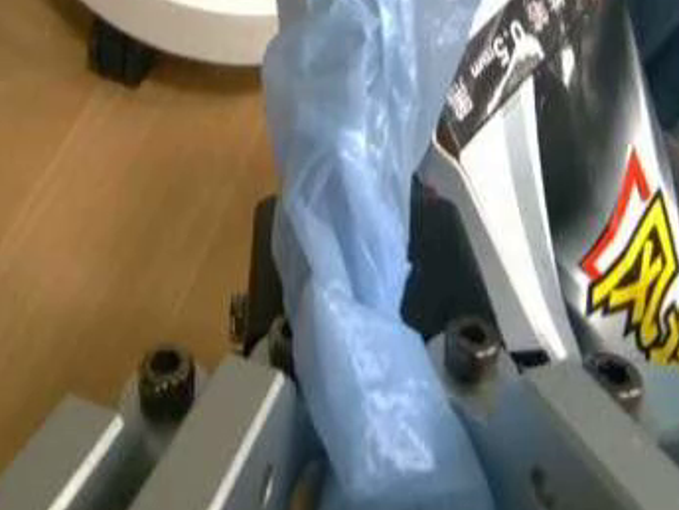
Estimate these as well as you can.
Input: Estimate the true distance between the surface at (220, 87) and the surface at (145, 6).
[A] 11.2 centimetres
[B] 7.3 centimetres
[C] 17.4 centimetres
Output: [A]
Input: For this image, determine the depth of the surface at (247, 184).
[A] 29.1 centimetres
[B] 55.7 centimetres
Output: [B]
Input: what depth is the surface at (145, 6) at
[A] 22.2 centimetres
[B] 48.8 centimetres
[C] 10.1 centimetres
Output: [B]
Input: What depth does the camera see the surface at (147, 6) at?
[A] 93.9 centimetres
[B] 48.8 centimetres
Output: [B]
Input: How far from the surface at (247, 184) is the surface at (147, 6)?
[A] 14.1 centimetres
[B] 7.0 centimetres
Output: [A]
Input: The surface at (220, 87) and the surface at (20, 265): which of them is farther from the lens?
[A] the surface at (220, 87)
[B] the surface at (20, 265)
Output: [A]
